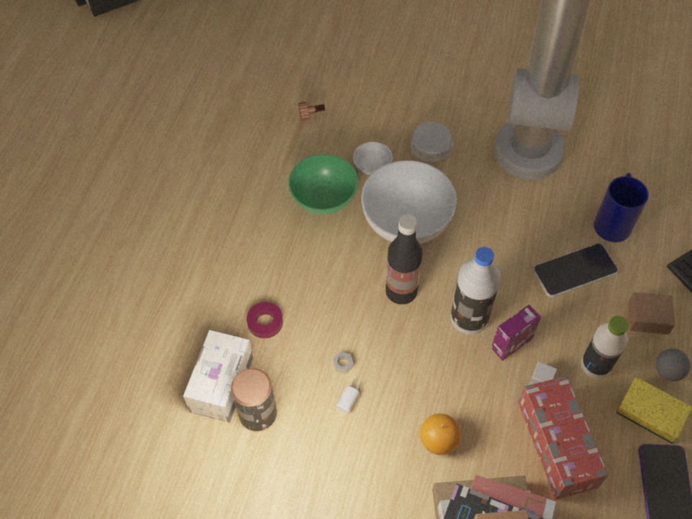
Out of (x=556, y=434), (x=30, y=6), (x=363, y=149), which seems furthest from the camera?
(x=30, y=6)

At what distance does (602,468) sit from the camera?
4.555 feet

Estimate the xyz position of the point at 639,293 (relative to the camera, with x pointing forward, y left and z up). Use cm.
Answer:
(158.9, -53.1, -6.1)

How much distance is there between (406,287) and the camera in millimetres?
1571

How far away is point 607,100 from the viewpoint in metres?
1.876

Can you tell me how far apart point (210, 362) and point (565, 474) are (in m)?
0.605

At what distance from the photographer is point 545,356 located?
156.7 centimetres

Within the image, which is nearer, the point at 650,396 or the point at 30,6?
the point at 650,396

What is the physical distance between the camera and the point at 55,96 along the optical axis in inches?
74.57

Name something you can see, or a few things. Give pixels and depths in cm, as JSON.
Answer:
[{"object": "ball", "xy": [672, 365], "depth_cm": 149.9}, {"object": "bottle", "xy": [475, 293], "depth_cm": 146.2}]

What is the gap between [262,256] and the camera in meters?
1.681

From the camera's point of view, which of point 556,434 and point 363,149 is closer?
point 556,434

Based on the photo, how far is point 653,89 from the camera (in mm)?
1891

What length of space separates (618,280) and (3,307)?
3.757 feet

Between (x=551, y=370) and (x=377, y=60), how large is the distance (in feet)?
2.665

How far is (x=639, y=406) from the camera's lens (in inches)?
58.50

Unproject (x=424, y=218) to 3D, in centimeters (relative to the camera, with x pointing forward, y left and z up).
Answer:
(171.9, -15.3, 8.1)

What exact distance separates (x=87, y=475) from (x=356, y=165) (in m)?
0.769
